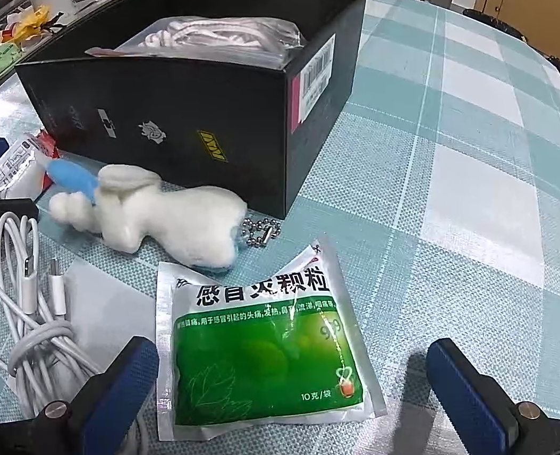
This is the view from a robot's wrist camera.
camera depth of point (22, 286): 9.4 centimetres
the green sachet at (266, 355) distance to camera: 10.0 centimetres
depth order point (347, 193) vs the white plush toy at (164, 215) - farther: point (347, 193)
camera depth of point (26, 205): 13.7 centimetres
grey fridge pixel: no grey fridge visible
